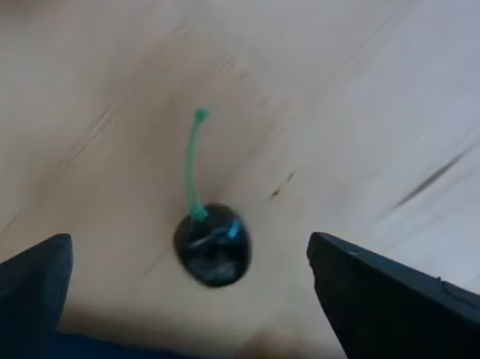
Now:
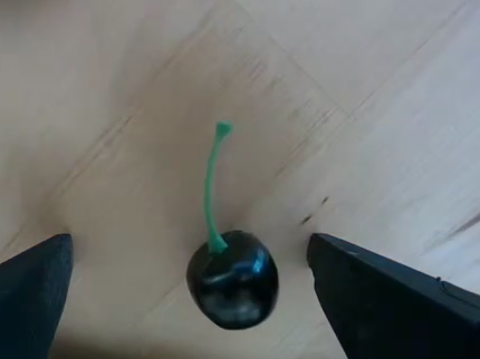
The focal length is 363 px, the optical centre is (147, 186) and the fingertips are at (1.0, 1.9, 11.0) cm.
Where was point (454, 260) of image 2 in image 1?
[400, 229]
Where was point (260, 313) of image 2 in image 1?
[236, 272]
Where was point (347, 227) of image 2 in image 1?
[311, 200]
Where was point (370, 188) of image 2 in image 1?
[328, 166]
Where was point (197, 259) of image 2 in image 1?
[182, 228]
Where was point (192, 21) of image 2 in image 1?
[172, 22]
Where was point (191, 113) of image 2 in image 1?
[173, 101]
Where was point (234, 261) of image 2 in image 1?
[213, 227]
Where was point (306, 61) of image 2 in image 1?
[270, 56]
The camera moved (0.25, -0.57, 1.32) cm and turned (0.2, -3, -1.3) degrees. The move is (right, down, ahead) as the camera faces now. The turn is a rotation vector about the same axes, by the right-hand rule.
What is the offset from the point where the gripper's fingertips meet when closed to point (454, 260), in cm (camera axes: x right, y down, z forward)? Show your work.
In image 1: (400, 229)
Lens distortion: small
With the camera's turn undone = (400, 229) rotated by (-0.2, 3, 1.3) degrees = (428, 238)
Parallax in x = 428 - 454 = -26 px
Pixels from centre = 428 - 147 = 281 px
Depth = (focal length * move right - pixels from centre * move ahead) / parallax = (363 * 0.25 - 281 * 1.32) / (-26) = (90.75 - 370.92) / (-26) = -280.17 / (-26) = 10.8 cm
Right of the camera ≈ 9.3 cm
Down from the camera ≈ 2.2 cm
Offset = (right, down, depth) - fingertips = (9.3, 2.2, 10.8) - (1.0, 1.9, 11.0) = (8.3, 0.3, -0.2) cm
Between the fingers? no
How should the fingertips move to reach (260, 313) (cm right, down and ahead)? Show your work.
In image 1: (236, 272)
Lens distortion: small
With the camera's turn undone = (236, 272) rotated by (-0.2, 3, 1.3) degrees = (254, 277)
Parallax in y = 277 - 313 = -36 px
Pixels from centre = 277 - 186 = 91 px
Depth = (focal length * move down - pixels from centre * move ahead) / parallax = (363 * (-0.57) - 91 * 1.32) / (-36) = (-206.91 - 120.12) / (-36) = -327.03 / (-36) = 9.1 cm
Right of the camera = (x - centre x) * depth / focal length = (260 - 147) * 9.1 / 363 = 2.8 cm
Down from the camera = (y - centre y) * depth / focal length = (313 - 186) * 9.1 / 363 = 3.2 cm
Offset = (right, down, depth) - fingertips = (2.8, 3.2, 9.1) - (1.0, 1.9, 11.0) = (1.8, 1.3, -1.9) cm
Between the fingers? yes
